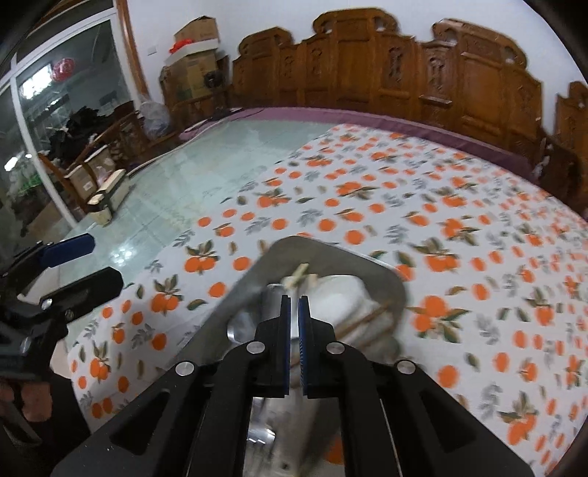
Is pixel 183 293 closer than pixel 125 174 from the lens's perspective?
Yes

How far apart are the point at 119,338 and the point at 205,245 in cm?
17.5

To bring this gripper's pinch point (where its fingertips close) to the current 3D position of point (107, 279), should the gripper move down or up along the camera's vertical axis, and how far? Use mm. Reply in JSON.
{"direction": "up", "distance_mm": 19}

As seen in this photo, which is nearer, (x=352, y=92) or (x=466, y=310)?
(x=466, y=310)

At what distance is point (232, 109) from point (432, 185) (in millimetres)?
1689

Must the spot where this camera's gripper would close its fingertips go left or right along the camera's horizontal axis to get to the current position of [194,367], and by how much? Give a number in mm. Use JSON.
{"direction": "left", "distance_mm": 35}

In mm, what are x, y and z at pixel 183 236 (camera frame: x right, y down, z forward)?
(-163, -17, 312)

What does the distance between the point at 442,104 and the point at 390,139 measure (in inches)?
28.16

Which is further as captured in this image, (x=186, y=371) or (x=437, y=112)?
(x=437, y=112)

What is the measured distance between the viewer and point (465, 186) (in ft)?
0.996

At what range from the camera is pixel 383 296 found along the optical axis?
0.177 meters

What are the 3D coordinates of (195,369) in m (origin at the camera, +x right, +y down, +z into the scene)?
(-0.033, 0.042, 0.064)

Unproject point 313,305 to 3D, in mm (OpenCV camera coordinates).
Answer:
(17, 46, 175)

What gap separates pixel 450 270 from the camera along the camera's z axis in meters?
0.205

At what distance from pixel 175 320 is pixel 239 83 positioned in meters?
1.879

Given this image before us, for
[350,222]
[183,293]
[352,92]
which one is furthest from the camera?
[352,92]

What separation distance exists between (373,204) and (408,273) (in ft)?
0.398

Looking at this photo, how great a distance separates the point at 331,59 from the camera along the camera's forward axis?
0.959 m

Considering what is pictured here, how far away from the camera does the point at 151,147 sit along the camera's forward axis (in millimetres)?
1193

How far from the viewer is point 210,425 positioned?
1.69 inches

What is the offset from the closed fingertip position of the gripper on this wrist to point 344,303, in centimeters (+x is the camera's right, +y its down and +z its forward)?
(3.9, 0.7, 3.8)

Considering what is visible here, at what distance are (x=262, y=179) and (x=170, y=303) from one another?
25.7cm

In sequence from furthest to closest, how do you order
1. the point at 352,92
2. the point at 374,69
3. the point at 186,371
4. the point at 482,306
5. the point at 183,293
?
the point at 352,92, the point at 374,69, the point at 183,293, the point at 482,306, the point at 186,371

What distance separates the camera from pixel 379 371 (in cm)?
6.9

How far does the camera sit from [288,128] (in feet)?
1.935

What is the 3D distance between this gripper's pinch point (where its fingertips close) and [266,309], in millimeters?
73

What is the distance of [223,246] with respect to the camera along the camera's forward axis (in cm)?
28.4
